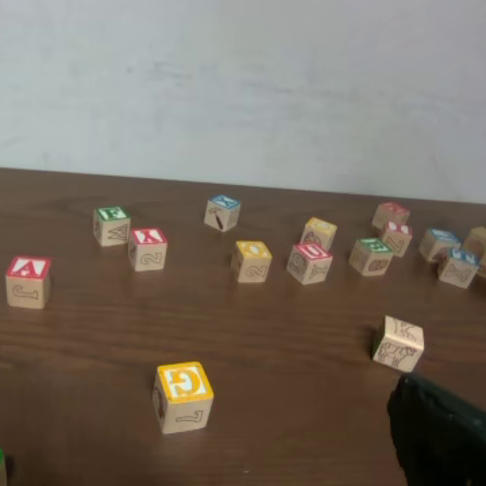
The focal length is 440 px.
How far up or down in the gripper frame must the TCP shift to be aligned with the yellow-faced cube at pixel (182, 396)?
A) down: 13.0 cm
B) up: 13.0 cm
A) down: 13.0 cm
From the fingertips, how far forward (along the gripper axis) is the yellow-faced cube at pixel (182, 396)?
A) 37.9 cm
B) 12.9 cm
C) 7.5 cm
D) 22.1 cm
B) 12.9 cm
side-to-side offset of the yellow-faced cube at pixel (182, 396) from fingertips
Right: 0.3 cm.
